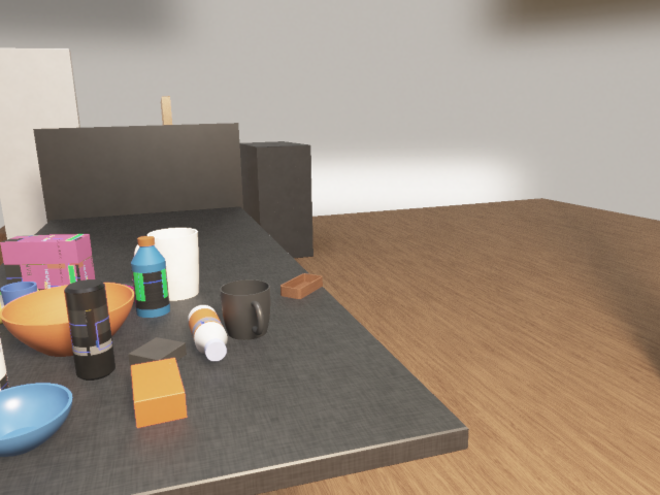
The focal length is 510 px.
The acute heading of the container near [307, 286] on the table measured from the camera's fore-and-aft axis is 28 degrees.
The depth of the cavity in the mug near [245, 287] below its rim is 8 cm.
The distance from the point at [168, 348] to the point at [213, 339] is 8 cm.
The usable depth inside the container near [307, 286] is 2 cm.
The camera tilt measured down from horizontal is 14 degrees.
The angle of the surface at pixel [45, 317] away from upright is 37 degrees.
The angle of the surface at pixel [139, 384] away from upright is 90 degrees.
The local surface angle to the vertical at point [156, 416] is 0 degrees.
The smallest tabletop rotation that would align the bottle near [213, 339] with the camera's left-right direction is 68 degrees.
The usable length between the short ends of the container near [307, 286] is 9 cm.
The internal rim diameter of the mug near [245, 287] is 8 cm.
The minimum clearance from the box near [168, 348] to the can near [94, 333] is 2 cm.
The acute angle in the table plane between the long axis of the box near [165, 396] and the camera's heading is 23 degrees.
